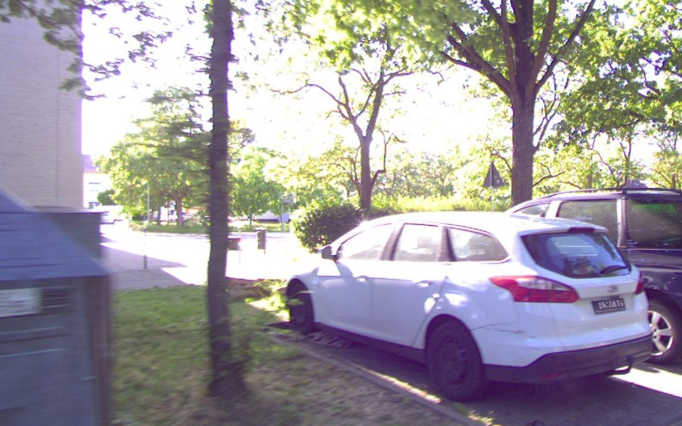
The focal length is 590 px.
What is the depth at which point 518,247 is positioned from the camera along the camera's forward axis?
4.46m

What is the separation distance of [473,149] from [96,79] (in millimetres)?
16147

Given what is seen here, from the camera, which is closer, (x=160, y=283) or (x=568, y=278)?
(x=568, y=278)

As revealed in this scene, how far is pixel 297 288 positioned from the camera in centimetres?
708

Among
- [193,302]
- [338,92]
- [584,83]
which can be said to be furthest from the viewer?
[338,92]

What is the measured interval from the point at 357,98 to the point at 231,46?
18.7 meters

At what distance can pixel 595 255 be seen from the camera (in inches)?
174

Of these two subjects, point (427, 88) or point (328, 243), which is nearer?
point (328, 243)

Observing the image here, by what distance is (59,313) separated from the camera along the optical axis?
25.0 ft

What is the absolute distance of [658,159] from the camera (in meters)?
31.1

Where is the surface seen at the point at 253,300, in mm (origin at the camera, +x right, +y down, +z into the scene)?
(-1247, 1227, 8877)

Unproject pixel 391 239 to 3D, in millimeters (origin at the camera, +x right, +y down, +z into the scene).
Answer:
(494, 245, 5709)

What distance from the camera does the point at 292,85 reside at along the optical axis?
19479 mm

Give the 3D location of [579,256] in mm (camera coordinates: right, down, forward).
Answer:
(1834, 320, 4385)

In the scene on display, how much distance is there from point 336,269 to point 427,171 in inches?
2487

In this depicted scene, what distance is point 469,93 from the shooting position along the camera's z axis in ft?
79.7

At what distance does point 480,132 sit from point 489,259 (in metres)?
19.7

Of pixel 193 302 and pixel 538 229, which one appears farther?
pixel 193 302

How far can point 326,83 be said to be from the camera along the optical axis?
2161cm

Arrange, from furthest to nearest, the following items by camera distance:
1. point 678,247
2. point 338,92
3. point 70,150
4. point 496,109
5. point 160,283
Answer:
1. point 496,109
2. point 338,92
3. point 70,150
4. point 160,283
5. point 678,247

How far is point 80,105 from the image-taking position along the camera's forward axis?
653 inches

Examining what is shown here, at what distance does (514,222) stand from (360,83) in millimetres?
16042

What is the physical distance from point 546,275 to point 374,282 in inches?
74.9
